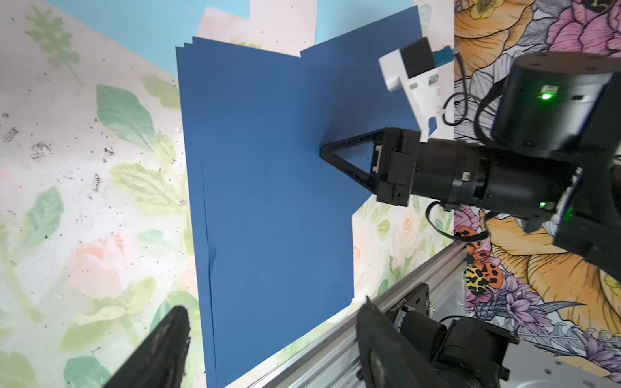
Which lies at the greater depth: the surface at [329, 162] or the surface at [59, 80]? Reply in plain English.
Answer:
Comparing the surface at [329, 162] with the surface at [59, 80], the object at greater depth is the surface at [329, 162].
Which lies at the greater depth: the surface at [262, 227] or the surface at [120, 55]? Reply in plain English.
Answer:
Comparing the surface at [262, 227] with the surface at [120, 55], the object at greater depth is the surface at [262, 227].
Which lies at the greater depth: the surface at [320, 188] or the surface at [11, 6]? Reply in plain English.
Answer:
Comparing the surface at [320, 188] with the surface at [11, 6], the object at greater depth is the surface at [320, 188].
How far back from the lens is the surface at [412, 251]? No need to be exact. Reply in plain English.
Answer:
From the viewpoint of this photo, the surface at [412, 251] is 51cm away.
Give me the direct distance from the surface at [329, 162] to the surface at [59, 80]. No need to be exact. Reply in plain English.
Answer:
The vector from the surface at [329, 162] to the surface at [59, 80] has a length of 25cm.
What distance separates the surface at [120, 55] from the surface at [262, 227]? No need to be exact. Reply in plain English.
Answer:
The estimated distance from the surface at [262, 227] to the surface at [120, 55] is 18cm.
